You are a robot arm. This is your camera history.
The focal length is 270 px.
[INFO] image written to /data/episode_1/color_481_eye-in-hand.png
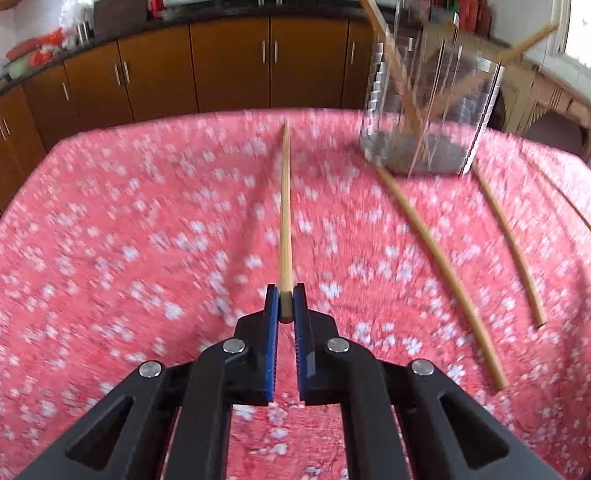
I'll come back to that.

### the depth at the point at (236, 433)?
around 104mm

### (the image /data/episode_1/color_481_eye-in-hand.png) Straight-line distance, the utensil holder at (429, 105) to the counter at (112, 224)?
around 293mm

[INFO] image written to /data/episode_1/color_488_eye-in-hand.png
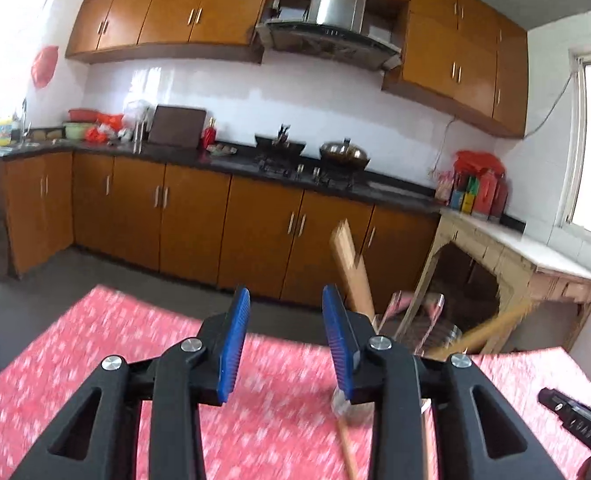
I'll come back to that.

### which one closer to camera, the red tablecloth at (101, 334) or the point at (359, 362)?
the point at (359, 362)

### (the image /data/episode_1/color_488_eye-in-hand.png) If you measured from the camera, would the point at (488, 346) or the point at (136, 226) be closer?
the point at (488, 346)

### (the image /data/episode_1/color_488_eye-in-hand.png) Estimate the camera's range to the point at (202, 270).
around 1495mm

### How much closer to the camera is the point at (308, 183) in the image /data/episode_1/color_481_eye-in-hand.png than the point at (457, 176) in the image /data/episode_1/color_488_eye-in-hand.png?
1498mm

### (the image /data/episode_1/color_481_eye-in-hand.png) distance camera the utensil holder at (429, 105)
around 201mm

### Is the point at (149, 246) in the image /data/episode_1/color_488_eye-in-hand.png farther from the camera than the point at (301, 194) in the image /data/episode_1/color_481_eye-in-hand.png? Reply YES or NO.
YES

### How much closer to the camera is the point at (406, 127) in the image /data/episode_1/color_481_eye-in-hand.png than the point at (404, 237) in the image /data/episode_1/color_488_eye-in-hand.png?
1191mm

